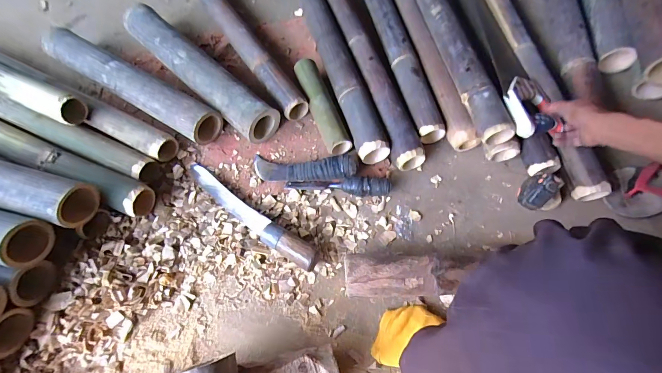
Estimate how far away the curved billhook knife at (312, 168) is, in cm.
64.1
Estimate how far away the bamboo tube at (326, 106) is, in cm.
69.5
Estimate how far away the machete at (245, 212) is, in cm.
60.6
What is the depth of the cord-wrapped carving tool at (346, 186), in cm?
62.5
